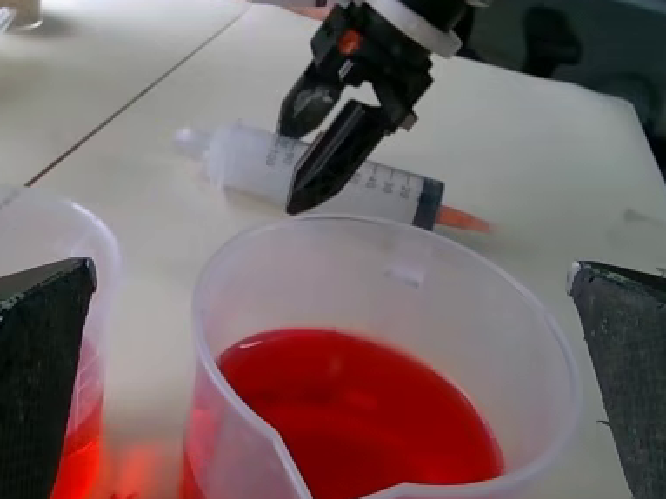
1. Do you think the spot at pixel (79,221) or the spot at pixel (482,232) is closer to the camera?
The spot at pixel (79,221)
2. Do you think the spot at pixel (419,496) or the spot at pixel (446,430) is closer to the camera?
The spot at pixel (419,496)
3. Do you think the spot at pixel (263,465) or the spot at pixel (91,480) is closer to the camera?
The spot at pixel (263,465)
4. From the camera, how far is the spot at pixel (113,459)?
0.235 m
